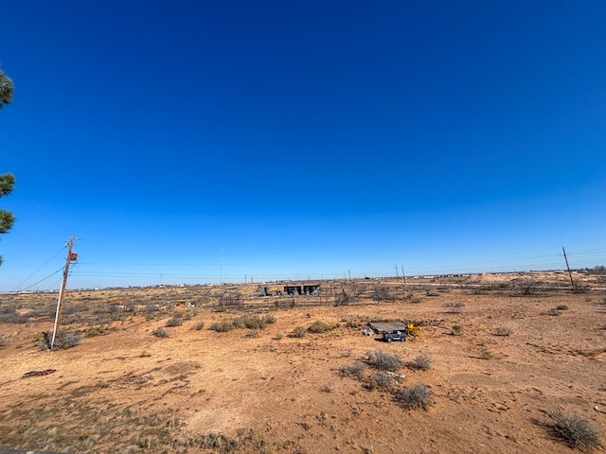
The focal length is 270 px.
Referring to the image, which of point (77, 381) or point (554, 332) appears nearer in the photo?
point (77, 381)

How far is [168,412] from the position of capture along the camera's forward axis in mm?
7562

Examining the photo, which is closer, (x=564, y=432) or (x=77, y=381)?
(x=564, y=432)

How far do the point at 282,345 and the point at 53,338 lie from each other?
1327 cm

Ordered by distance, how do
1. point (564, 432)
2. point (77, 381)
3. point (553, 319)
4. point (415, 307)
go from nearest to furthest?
point (564, 432) → point (77, 381) → point (553, 319) → point (415, 307)

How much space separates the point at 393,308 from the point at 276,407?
22.8 metres

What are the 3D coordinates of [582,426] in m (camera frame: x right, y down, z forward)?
(5.96, 4.25, 5.70)

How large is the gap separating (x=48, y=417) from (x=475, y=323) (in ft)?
73.2

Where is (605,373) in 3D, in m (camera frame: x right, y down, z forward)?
(10.48, 5.07, 9.26)

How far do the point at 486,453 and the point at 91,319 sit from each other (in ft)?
110

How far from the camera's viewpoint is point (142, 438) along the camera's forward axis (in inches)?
246

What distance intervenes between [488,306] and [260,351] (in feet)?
77.5

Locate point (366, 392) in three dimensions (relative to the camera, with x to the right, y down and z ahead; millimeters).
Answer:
(2014, 5236, 8422)

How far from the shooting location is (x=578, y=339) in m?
13.7

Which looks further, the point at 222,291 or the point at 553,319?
the point at 222,291

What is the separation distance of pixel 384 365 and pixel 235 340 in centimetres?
1007

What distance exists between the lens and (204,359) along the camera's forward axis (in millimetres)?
12945

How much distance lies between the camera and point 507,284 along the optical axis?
53.3 metres

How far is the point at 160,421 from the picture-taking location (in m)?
7.02

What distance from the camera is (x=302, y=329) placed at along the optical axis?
707 inches

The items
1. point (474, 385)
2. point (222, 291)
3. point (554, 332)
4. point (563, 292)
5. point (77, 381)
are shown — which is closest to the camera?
point (474, 385)

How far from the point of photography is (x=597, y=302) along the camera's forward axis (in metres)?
24.6

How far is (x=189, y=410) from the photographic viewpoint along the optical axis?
7.71 m
